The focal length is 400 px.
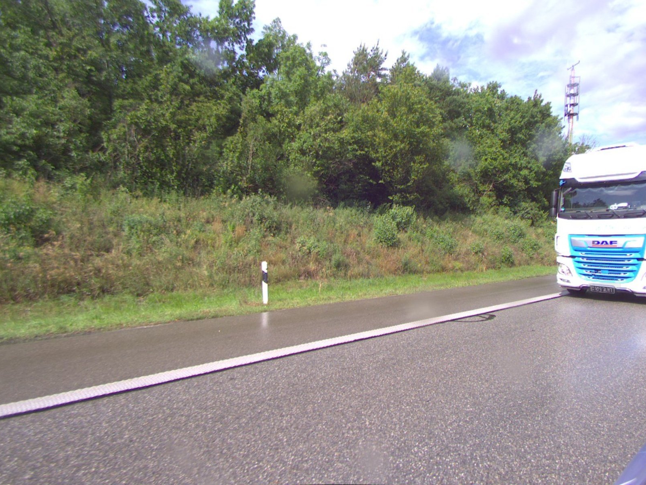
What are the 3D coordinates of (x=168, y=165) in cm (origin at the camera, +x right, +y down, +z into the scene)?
(-602, -288, 1592)

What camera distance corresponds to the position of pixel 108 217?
12.2 metres

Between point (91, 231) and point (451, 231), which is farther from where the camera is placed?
point (451, 231)

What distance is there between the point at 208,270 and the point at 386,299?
201 inches

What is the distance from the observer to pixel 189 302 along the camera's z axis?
33.0ft

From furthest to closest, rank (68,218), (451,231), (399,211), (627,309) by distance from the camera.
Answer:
1. (451,231)
2. (399,211)
3. (68,218)
4. (627,309)

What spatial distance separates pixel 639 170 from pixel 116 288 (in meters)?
12.7

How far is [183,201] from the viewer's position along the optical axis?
14268 mm

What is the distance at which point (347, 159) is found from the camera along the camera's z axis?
19.4 metres

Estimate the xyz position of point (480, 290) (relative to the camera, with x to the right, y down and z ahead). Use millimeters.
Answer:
(4538, 1323, 11342)

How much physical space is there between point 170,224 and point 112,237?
1751mm

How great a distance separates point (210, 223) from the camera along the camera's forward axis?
14.4 metres

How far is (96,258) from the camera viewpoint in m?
10.4

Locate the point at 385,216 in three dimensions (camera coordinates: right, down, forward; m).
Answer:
(3.33, -1.31, 20.96)

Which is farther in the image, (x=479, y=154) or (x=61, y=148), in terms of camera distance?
(x=479, y=154)

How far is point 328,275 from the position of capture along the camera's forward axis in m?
13.8

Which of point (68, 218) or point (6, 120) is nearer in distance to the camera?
point (68, 218)

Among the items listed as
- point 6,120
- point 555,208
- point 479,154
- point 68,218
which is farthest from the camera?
point 479,154

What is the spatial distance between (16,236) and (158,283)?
340cm

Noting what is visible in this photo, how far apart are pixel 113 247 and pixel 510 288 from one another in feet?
37.1

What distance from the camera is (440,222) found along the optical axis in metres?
22.7

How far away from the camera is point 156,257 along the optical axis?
10.9 meters

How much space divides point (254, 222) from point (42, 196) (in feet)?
20.7
